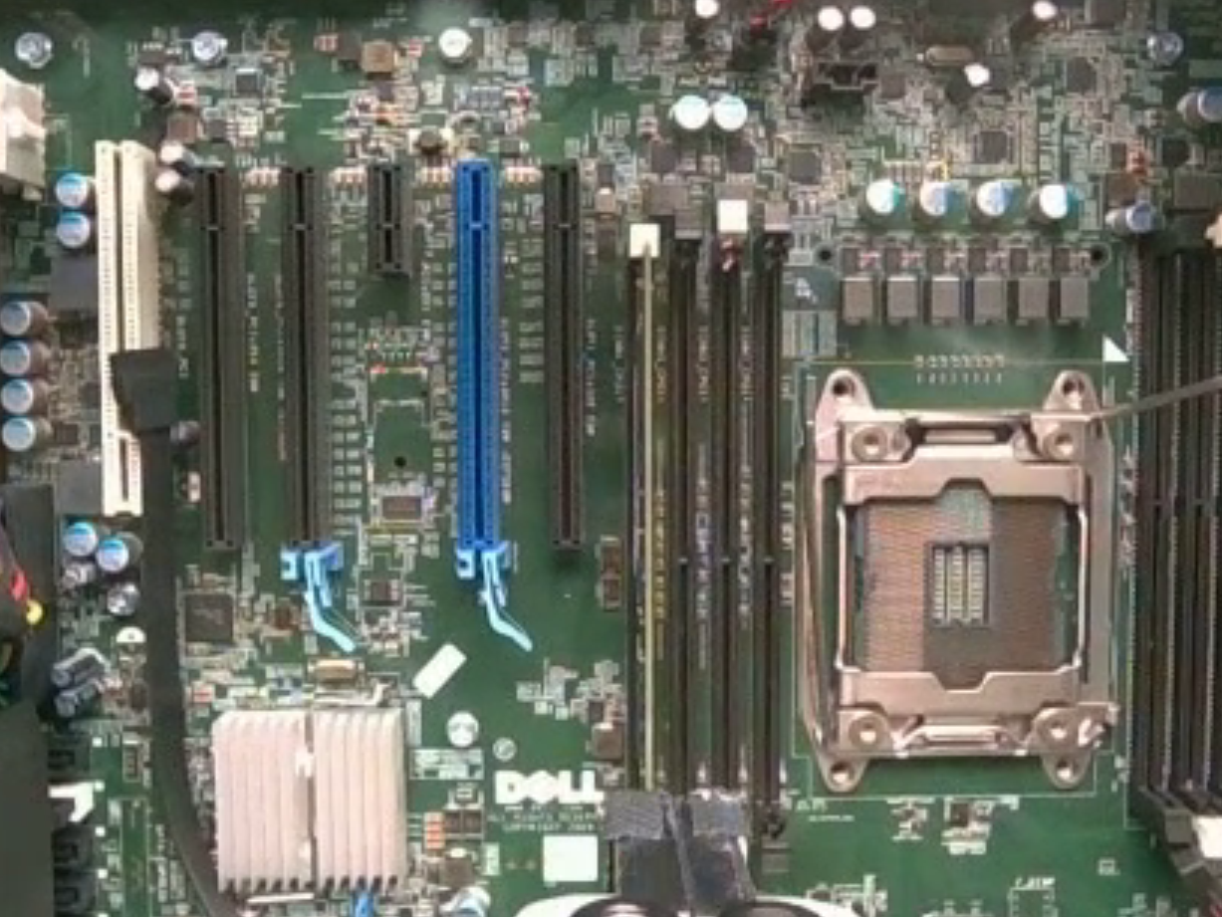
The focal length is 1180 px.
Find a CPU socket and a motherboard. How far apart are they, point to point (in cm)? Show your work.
CPU socket: at (954, 527), depth ≈ 28.5 cm
Motherboard: at (757, 294), depth ≈ 28.0 cm
Gap in the image plane ≈ 7.4 cm
Depth gap = 28.5 − 28.0 = 0.5 cm
Total distance = √(gap in the image plane² + depth gap²) = √(7.4² + 0.5²) = 7.4 cm
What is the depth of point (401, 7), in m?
0.28
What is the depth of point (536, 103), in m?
0.28
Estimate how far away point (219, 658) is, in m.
0.29
